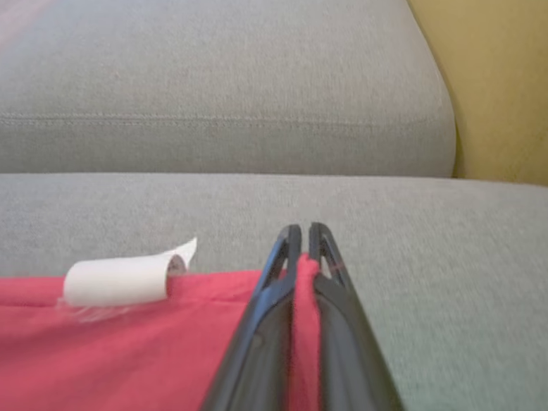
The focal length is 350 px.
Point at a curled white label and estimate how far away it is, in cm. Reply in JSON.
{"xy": [120, 278], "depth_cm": 16.3}
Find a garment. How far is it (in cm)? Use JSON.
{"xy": [25, 356], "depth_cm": 14.5}
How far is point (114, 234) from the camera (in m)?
0.203
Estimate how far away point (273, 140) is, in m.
0.345
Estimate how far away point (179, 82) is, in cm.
34.8
